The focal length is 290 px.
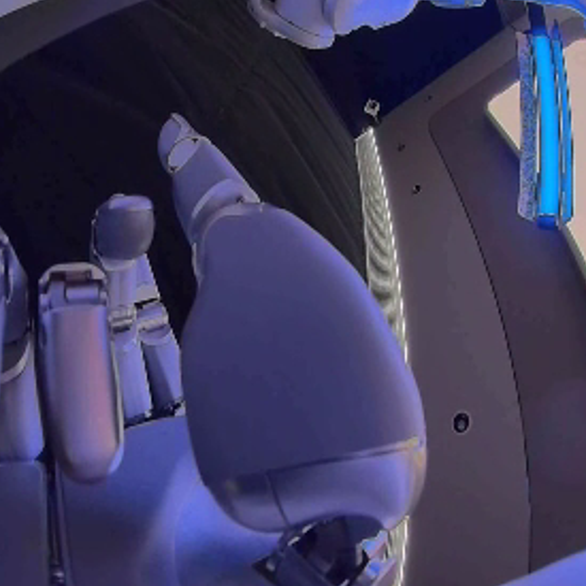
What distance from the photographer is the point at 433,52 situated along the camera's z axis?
97.55 inches

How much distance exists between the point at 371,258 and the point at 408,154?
93.5 centimetres

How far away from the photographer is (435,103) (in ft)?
8.128

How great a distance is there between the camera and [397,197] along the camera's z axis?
2180mm

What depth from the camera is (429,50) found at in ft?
8.084

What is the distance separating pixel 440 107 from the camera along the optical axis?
2.419 m

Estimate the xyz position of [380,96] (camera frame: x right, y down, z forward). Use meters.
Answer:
(1.011, -1.579, 2.751)

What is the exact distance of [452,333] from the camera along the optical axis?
4.901 feet

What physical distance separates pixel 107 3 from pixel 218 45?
1.183m

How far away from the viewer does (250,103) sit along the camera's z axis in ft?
4.493

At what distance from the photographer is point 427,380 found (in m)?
1.446

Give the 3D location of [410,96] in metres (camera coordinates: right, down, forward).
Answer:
(1.350, -1.577, 2.743)

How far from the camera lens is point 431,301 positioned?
64.62 inches

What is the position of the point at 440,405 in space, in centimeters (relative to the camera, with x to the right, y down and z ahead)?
(74.4, 44.7, 135.8)
